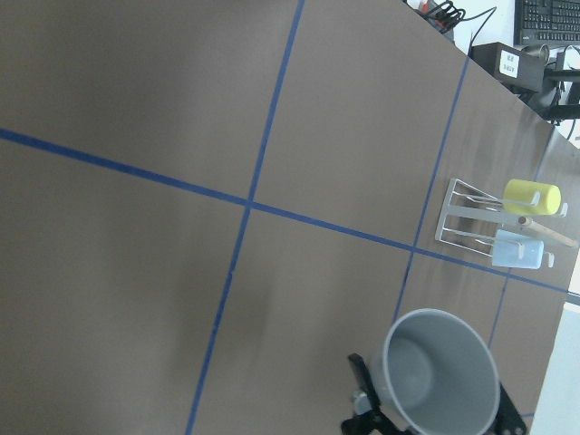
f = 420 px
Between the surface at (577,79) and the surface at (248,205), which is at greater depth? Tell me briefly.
The surface at (577,79) is further away.
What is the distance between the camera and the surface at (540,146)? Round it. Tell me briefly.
About 107 centimeters.
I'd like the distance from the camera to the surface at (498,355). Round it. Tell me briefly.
112 centimeters or so.
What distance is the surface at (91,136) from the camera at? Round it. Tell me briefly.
I'd say 48 centimeters.
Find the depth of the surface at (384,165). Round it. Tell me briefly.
Around 76 centimeters.
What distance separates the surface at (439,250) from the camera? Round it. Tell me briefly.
The camera is 89 centimeters from the surface at (439,250).
